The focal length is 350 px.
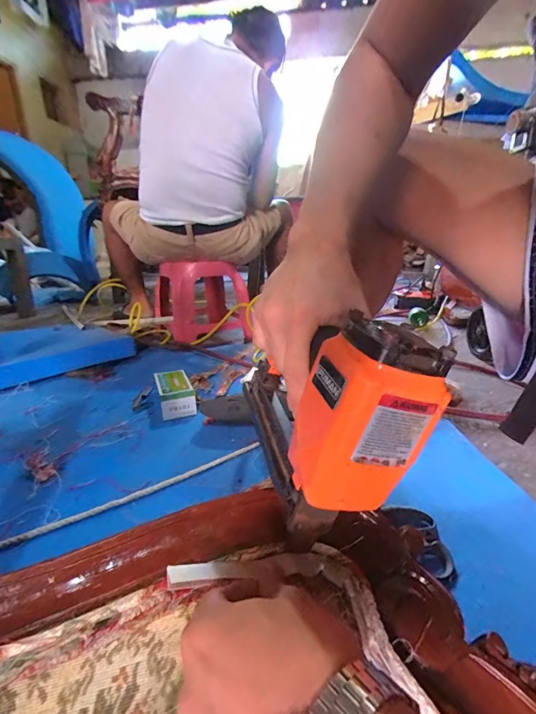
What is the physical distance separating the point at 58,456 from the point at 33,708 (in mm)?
411

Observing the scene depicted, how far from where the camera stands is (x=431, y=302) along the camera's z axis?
148.5cm

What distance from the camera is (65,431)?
0.612 meters

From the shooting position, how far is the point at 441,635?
0.716ft

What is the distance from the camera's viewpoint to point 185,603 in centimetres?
21.6

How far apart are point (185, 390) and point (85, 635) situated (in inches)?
18.24

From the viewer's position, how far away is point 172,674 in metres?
0.195

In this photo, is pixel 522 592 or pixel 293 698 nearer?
pixel 293 698

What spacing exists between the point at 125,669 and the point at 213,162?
112.3cm

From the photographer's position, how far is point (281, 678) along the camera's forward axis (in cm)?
13.4

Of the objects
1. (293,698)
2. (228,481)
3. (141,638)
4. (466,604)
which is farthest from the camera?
(228,481)

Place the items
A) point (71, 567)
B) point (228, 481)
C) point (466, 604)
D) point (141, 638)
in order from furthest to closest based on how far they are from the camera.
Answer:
point (228, 481) > point (466, 604) > point (71, 567) > point (141, 638)

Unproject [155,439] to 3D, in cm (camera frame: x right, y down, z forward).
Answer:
(-19.3, 14.0, 59.2)

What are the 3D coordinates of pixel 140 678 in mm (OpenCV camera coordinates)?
(-70, 177, 191)

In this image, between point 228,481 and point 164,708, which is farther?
point 228,481

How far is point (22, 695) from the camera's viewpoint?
18.1 cm

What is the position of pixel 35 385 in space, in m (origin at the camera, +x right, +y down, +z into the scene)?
(-0.535, 0.065, 0.801)

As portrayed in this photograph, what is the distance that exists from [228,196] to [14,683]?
1088 mm

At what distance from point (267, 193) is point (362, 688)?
125.9 cm

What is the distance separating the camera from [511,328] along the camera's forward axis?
1.518 feet

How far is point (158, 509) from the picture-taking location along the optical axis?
44.3 cm

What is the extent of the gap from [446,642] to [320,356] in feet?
0.645

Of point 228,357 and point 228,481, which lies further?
point 228,357
